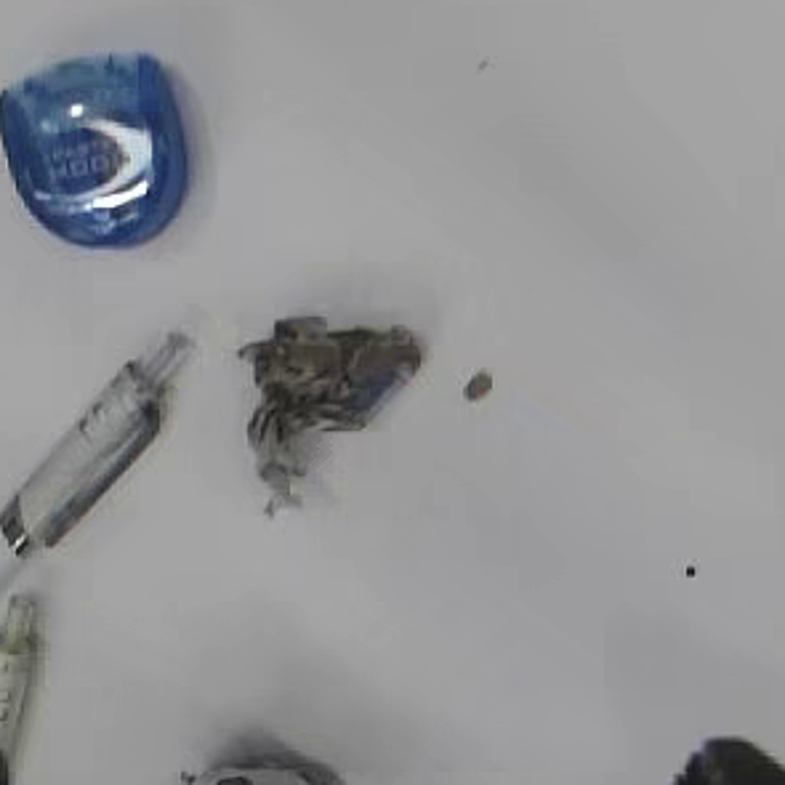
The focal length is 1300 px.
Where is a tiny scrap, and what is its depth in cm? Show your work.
Position in the image: (323, 379)
Edges: (250, 345), (346, 429)
Span in pixels = sqrt((346 - 250)^2 + (429 - 345)^2) = 128 px
Real span ≈ 2.8 cm
Distance = focal length * real span / span in pixels = 1300 * 2.8 / 128 = 28.4 cm
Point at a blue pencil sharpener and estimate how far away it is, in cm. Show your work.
Position in the image: (91, 126)
Edges: (73, 59), (120, 245)
Span in pixels = sqrt((120 - 73)^2 + (245 - 59)^2) = 192 px
Real span ≈ 4.0 cm
Distance = focal length * real span / span in pixels = 1300 * 4.0 / 192 = 27.1 cm
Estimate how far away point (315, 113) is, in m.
0.289
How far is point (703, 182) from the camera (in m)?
0.281
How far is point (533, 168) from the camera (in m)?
0.285
